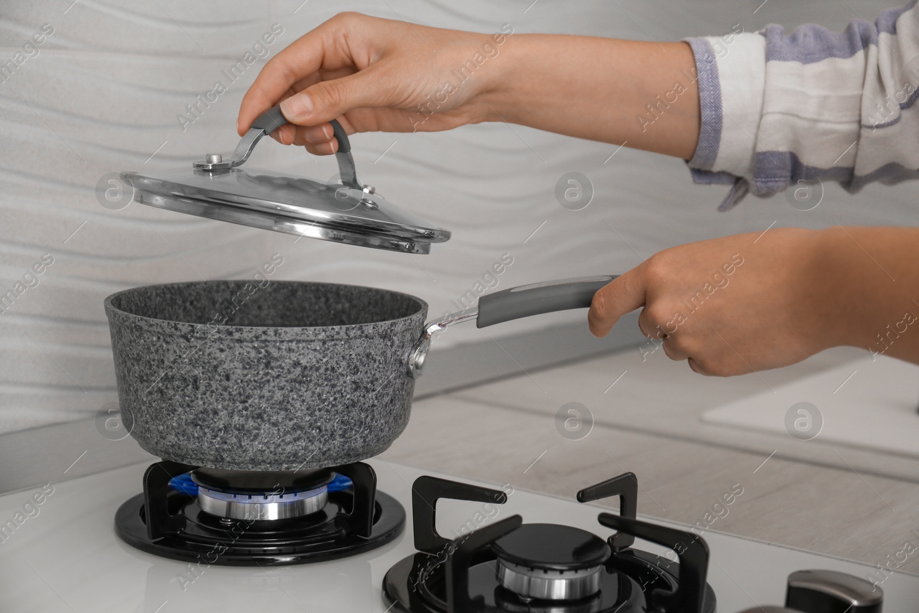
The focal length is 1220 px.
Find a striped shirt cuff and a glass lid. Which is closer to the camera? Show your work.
Striped shirt cuff: pixel (728, 105), depth ~ 77.1 cm
Glass lid: pixel (287, 197), depth ~ 59.4 cm
Compare the depths: 59.4 < 77.1
Answer: glass lid
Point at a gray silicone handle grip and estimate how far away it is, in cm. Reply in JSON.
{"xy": [540, 299], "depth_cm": 64.4}
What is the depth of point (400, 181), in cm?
101.4
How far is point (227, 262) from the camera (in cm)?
87.0
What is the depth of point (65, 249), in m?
0.761
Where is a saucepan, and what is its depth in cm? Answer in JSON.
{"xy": [285, 364], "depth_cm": 59.7}
